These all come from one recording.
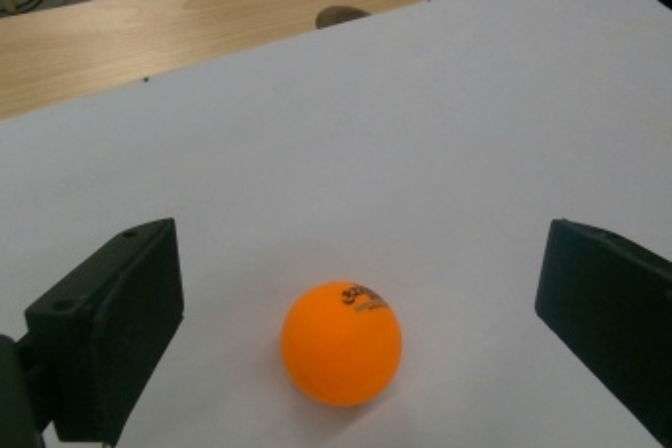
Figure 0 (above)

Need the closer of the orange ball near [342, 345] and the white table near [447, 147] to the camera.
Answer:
The orange ball is nearer the lens.
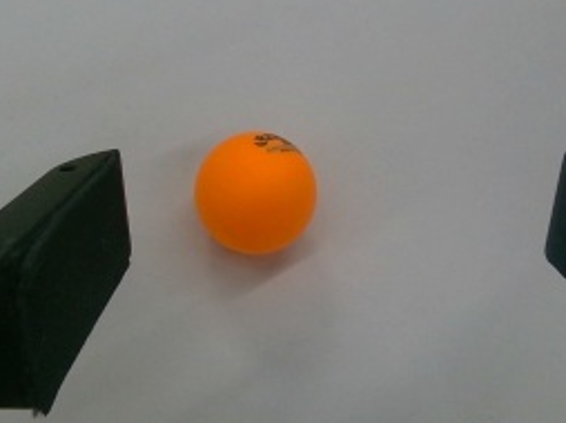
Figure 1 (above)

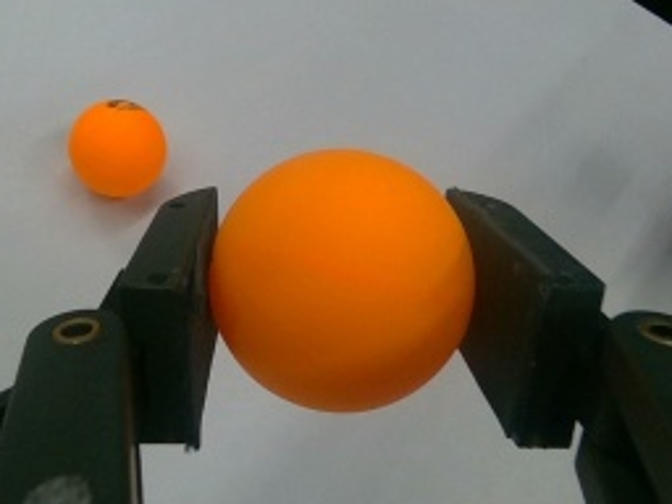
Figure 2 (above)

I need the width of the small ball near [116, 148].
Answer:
The small ball near [116, 148]: about 1.5 in.
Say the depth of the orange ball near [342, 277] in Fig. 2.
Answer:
Its depth is about 3.1 in.
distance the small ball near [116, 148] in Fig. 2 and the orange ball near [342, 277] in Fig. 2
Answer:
About 6.5 in.
